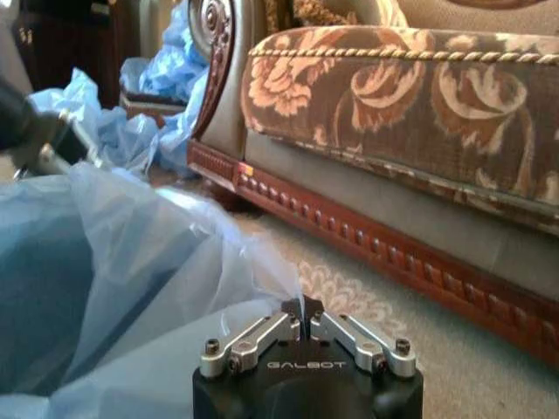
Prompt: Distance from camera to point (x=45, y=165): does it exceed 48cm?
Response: no

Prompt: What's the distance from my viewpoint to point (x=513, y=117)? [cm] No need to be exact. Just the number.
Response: 43

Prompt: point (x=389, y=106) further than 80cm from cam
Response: no

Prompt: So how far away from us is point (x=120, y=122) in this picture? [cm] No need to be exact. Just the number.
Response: 117

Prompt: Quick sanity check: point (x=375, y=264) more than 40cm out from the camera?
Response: yes

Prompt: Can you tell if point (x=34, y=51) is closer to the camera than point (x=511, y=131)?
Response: no

